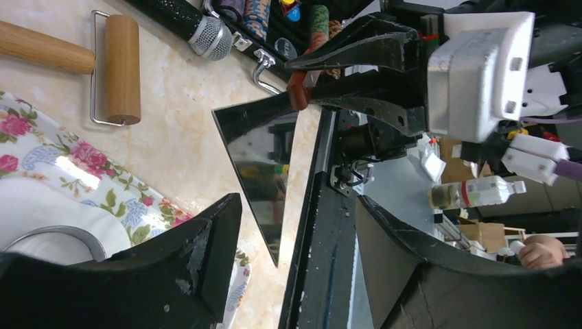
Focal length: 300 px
Q: find the forward offset of the small roller at 27,44 from the fingertips along the tool axis
A: 13.9 cm.
Q: Which way should the end effector shift to line up with the black microphone, left or right?
A: Left.
Q: lateral offset of the floral tray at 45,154 from the end effector's fingertips.
A: 20.9 cm to the left.
Q: please estimate depth for the floral tray
A: 24.5 cm.
Q: Distance from the jaw tips to the black microphone along the approach axis?
A: 26.2 cm.
Q: Please say if the small roller at 27,44 is on the left or right of the tool.
A: Left.
